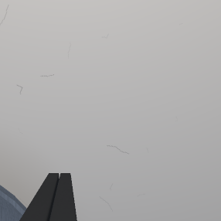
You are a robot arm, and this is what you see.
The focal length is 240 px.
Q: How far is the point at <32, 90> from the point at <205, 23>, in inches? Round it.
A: About 5 in.
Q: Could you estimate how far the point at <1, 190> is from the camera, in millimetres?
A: Its depth is about 146 mm.
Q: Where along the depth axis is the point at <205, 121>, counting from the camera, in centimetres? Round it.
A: Its depth is about 19 cm.
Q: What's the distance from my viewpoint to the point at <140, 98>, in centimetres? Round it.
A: Approximately 18 cm.
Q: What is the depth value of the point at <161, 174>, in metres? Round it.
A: Depth: 0.20 m.
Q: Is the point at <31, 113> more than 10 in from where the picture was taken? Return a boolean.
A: False
